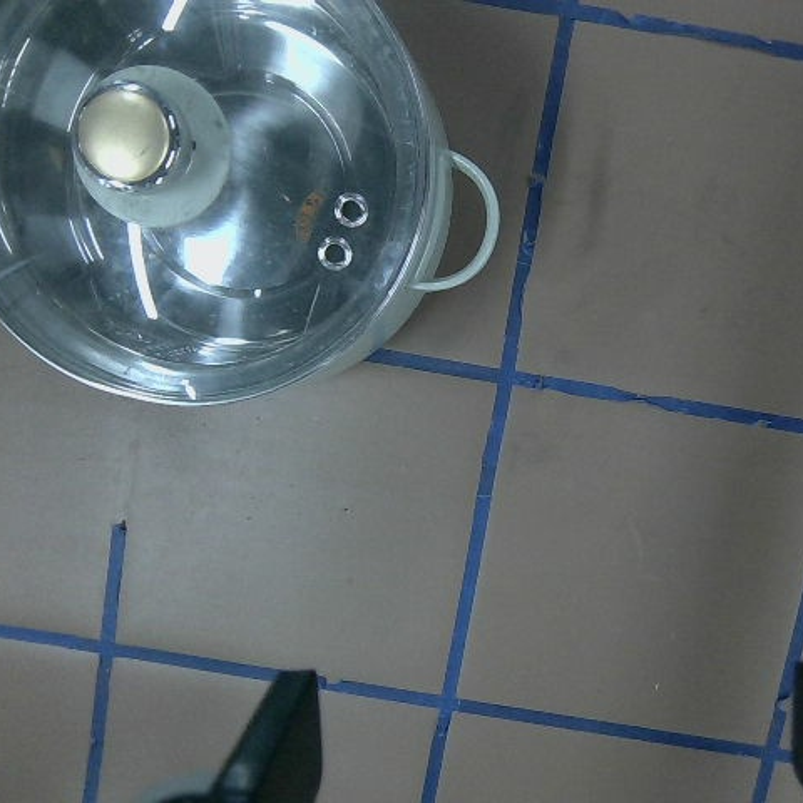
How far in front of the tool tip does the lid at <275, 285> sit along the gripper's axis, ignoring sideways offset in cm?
28.0 cm

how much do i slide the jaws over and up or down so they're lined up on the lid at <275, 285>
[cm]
13.3 cm to the left and 9.1 cm up

